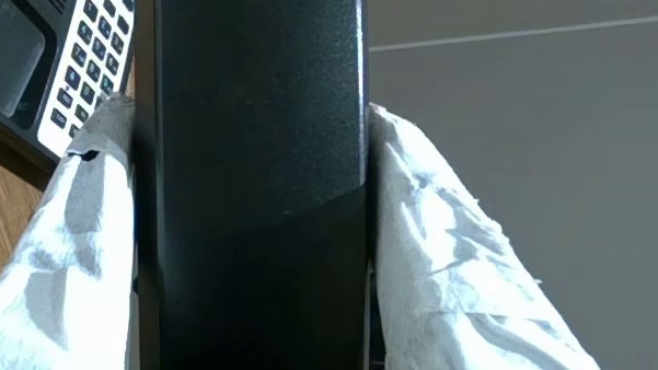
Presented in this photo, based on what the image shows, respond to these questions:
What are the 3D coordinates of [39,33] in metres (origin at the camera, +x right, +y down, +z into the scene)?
(-0.158, -0.083, 0.370)

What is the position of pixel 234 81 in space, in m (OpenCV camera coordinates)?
(-0.013, -0.014, 0.096)

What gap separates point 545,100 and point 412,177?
1124 mm

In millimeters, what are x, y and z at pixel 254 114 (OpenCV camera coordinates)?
(-10, -9, 96)

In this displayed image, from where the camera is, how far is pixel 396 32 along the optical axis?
3.801 ft

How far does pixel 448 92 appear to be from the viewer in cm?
120.5

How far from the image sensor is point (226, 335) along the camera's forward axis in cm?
9.6

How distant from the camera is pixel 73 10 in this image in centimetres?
39.6

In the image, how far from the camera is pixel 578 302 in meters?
1.094

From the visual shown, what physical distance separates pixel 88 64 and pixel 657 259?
90.6 cm

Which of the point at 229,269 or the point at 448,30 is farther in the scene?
the point at 448,30

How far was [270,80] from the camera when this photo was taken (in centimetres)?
9.7

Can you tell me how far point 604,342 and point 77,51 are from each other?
2.952ft

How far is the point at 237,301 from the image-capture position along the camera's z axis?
0.316ft

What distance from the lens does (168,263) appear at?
0.306ft

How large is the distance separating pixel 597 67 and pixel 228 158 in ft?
3.773

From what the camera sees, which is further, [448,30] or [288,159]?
[448,30]

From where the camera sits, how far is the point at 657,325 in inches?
42.02

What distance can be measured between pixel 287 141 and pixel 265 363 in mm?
30
